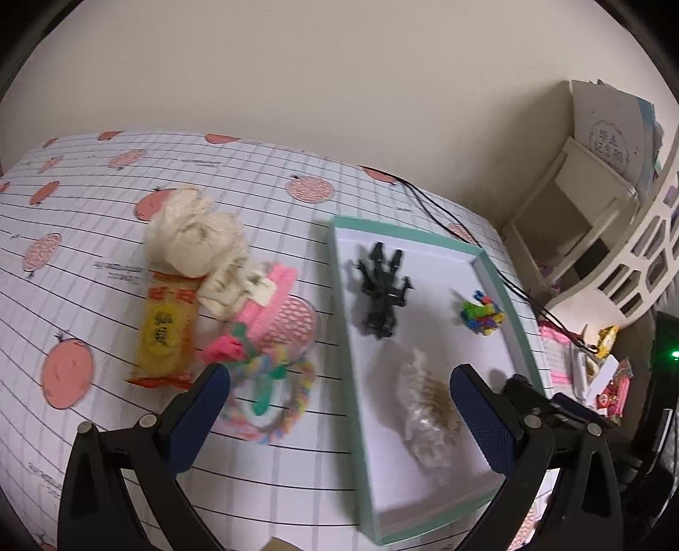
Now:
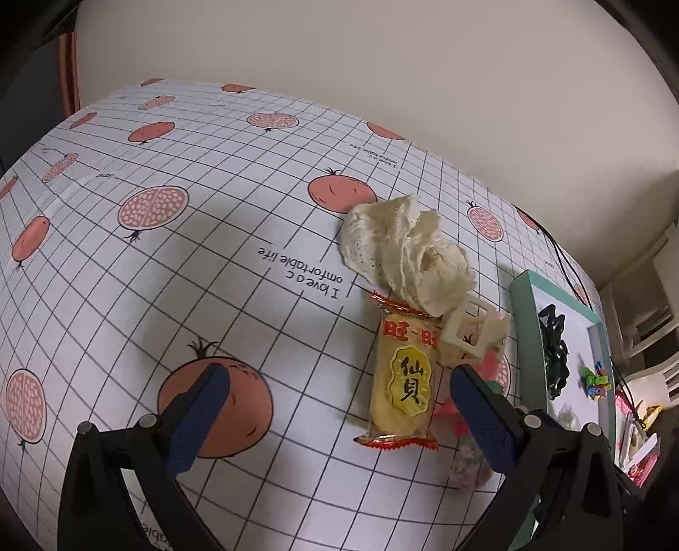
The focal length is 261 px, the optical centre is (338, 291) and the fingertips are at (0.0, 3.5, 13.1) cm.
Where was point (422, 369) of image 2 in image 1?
[171, 319]
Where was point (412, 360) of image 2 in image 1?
[164, 313]
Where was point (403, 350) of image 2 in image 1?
[158, 307]
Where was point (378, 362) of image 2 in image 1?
[143, 320]
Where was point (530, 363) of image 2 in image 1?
[337, 305]
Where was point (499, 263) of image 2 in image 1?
[315, 220]
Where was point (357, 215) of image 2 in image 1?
[153, 217]
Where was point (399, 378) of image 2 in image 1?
[151, 328]
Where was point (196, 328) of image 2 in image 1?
[58, 324]
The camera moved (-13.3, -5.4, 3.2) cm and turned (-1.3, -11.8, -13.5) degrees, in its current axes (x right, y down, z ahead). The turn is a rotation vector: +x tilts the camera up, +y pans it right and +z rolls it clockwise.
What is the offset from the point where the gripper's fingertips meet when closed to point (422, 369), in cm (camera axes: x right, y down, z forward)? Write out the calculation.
Match in image 1: (171, 319)
Lens distortion: too large to triangulate
Estimated depth ≈ 14.4 cm
Right of the camera ≈ 4.9 cm
Down from the camera ≈ 4.6 cm
From the fingertips = (right, down, depth) - fingertips = (4.9, 4.6, 14.4) - (0.0, 3.5, 13.1) = (4.9, 1.1, 1.3) cm
Between the fingers? maybe
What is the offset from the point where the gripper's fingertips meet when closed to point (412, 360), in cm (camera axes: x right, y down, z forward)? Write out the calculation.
Match in image 1: (164, 313)
Lens distortion: too large to triangulate
Estimated depth ≈ 14.5 cm
Right of the camera ≈ 4.3 cm
Down from the camera ≈ 4.0 cm
From the fingertips = (right, down, depth) - fingertips = (4.3, 4.0, 14.5) - (0.0, 3.5, 13.1) = (4.3, 0.5, 1.4) cm
Between the fingers? maybe
